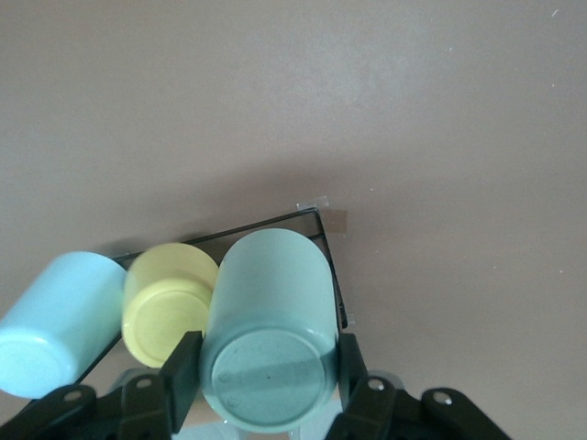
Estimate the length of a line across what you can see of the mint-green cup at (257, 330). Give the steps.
Actual size ≈ 5.4 cm
Opposite edges: (206, 329), (337, 332)
Size in the image = √((337 - 206)² + (332 - 329)²) = 131 px
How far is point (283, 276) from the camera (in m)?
0.163
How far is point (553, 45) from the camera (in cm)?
30.3
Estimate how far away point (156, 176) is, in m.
0.343
